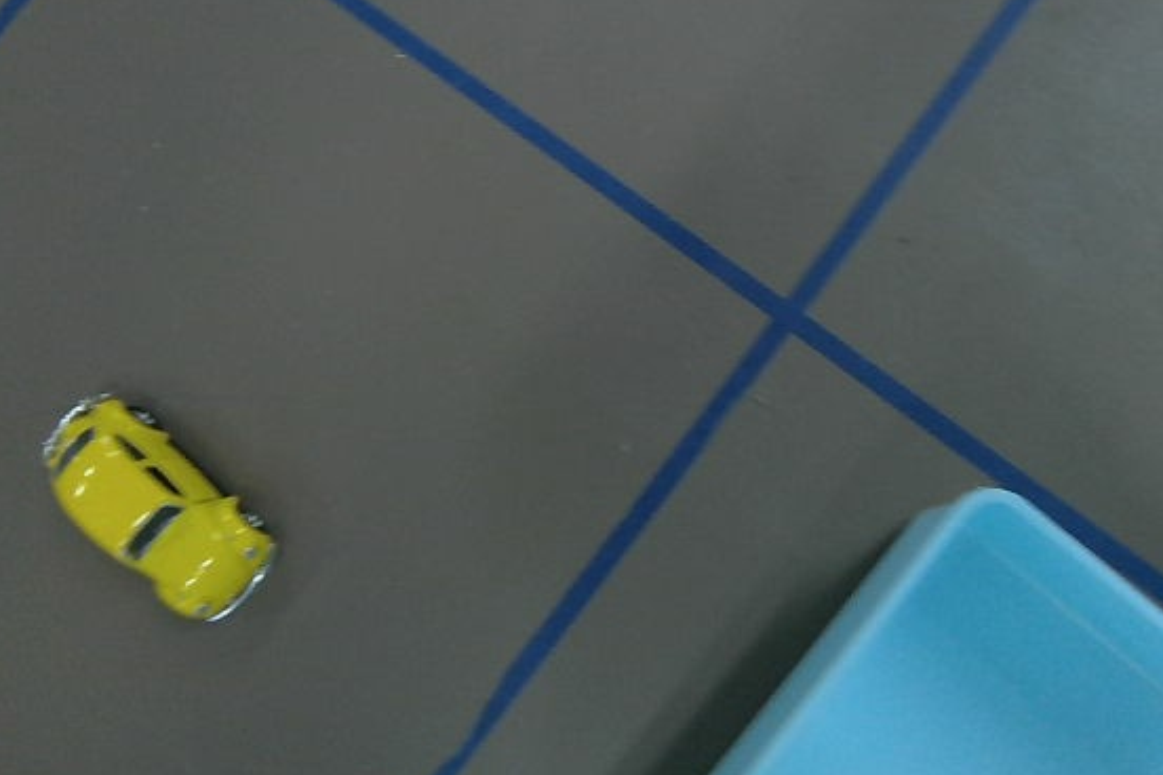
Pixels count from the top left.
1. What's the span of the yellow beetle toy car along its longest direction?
0.120 metres.
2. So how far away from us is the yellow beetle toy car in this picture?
0.420 metres.
